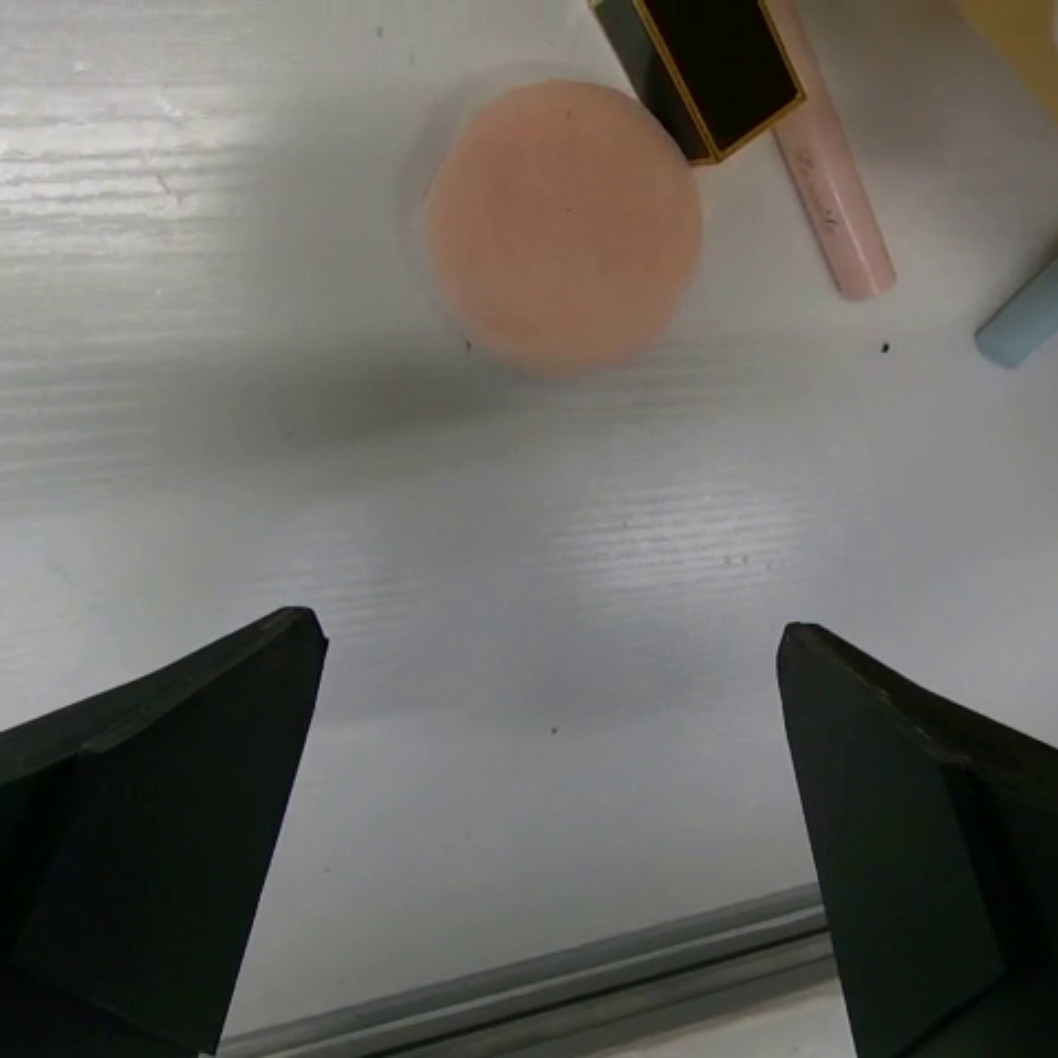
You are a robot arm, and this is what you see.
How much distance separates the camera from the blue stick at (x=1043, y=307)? 8.6 in or so.
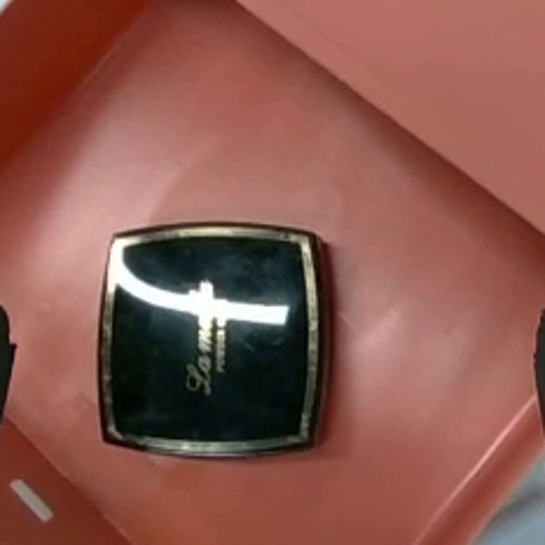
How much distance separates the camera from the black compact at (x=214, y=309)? 10.3 in or so.
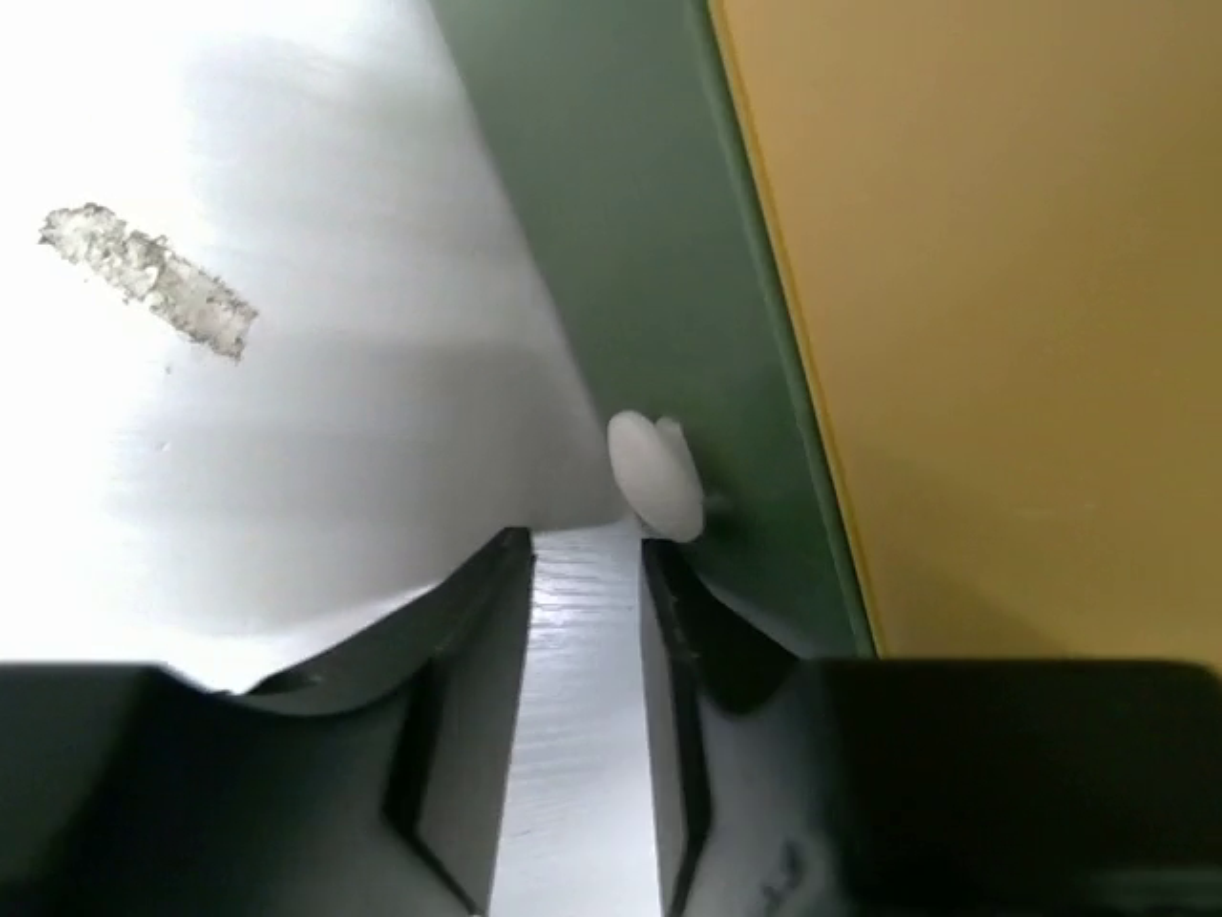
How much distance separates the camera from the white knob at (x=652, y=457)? 4.3 in or so.
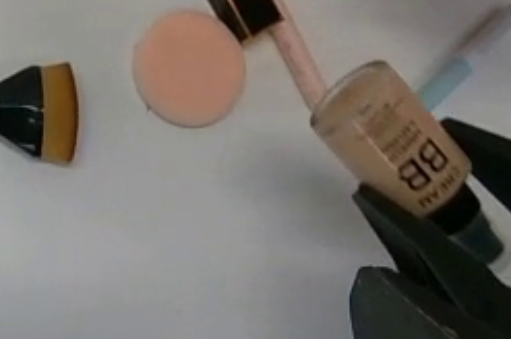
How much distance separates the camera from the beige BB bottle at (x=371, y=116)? 11.3 in or so.
